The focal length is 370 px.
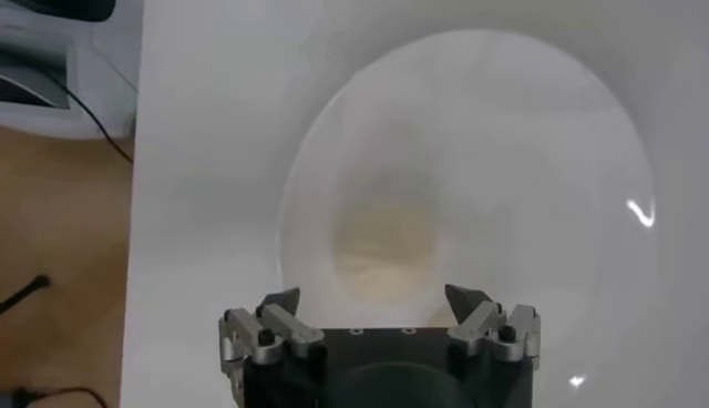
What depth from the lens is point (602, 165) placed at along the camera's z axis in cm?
30.0

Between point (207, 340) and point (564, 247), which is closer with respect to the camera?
point (207, 340)

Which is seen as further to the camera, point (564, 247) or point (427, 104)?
point (564, 247)

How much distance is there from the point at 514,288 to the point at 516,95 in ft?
0.52

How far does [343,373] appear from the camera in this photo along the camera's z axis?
13.7 cm

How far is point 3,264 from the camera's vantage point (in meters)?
0.87

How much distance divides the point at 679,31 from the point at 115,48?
85.2 cm

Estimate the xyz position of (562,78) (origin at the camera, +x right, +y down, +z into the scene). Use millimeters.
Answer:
(158, -102, 278)

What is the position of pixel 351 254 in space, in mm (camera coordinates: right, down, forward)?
(-4, 34, 285)

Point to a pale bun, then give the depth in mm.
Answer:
(382,250), 290 mm

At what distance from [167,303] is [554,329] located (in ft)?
1.06

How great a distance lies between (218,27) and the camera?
263 mm

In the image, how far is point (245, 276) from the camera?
0.918 ft

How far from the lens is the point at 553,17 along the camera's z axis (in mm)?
299

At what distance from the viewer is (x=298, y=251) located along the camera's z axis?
272mm

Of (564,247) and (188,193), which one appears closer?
(188,193)

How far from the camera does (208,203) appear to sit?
0.891 feet

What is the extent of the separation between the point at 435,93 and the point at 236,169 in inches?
6.27
